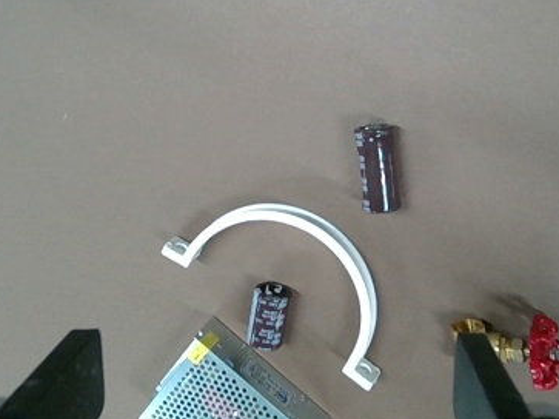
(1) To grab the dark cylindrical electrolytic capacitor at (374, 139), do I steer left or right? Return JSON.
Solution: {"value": "right"}
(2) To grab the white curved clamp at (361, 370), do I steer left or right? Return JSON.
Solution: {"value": "right"}
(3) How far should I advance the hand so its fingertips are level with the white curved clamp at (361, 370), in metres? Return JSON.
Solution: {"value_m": 0.289}
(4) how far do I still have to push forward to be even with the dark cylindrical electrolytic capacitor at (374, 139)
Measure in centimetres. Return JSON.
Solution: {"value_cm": 26.5}
